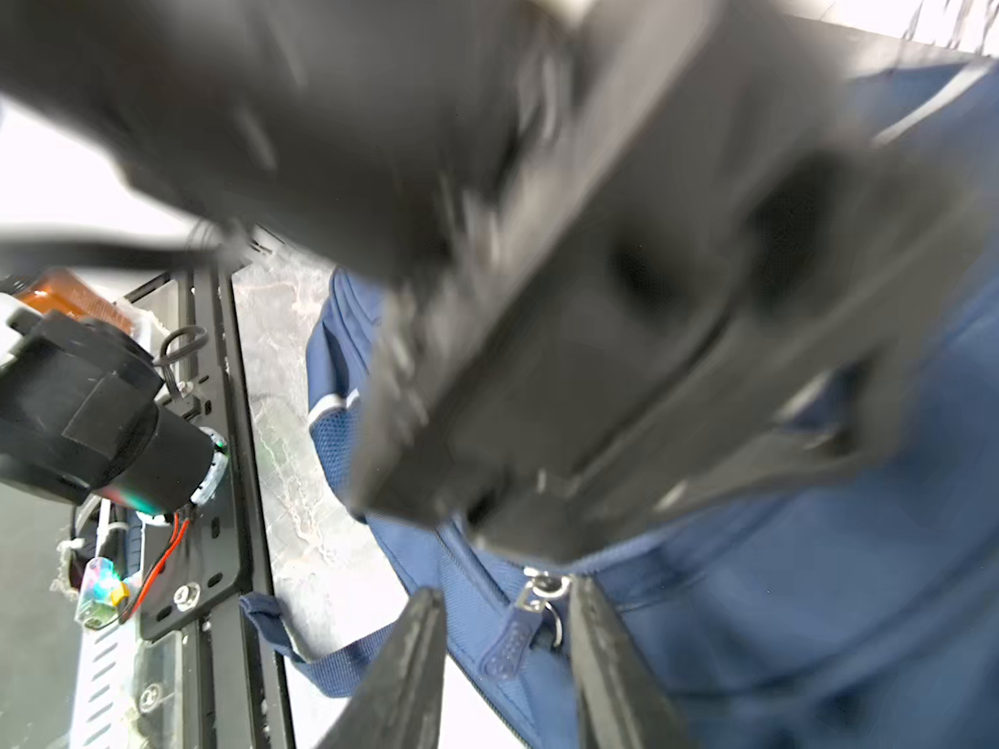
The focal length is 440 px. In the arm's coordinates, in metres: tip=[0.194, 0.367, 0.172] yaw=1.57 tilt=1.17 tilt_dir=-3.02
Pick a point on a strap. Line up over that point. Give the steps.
Strap: at (337, 673)
Going straight down, the gripper lands at: (499, 602)
Gap right in the picture ≈ -0.139 m
Gap up in the picture ≈ 0.005 m, after correcting for the viewing angle (in raw pixels, the point is below the landing spot)
Picture right, in the arm's axes = (cos(yaw), sin(yaw)) = (cos(1.57), sin(1.57)) = (0.001, 1.000)
Picture up, in the arm's axes = (-sin(yaw), cos(yaw)) = (-1.000, 0.001)
Move = gap right × picture right + gap up × picture up = -0.139 × (0.001, 1.000) + 0.005 × (-1.000, 0.001) = (-0.005, -0.139) m
Target = tip + move = (0.194, 0.367) + (-0.005, -0.139) = (0.189, 0.228) m
Length of the move = √((-0.005)² + (-0.139)²) = 0.139 m
Lined up to begin with (within 0.02 m)? 0.139 ≥ 0.02, so no
